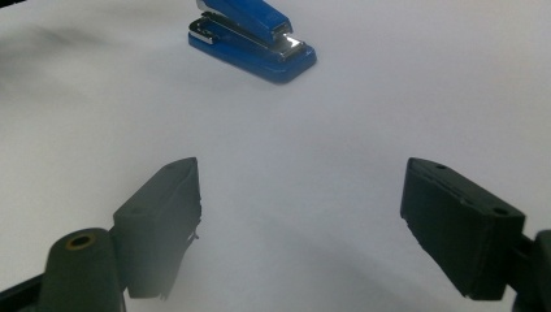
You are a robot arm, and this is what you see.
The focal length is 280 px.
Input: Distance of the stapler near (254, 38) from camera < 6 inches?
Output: nope
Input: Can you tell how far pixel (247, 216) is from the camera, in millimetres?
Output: Depth: 153 millimetres.
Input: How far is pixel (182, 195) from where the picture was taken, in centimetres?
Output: Close to 8 centimetres.
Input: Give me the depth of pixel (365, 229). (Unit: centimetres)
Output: Somewhere near 14 centimetres.
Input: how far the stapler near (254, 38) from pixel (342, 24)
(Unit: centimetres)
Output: The distance is about 10 centimetres.
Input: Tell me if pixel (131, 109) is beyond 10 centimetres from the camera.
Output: yep
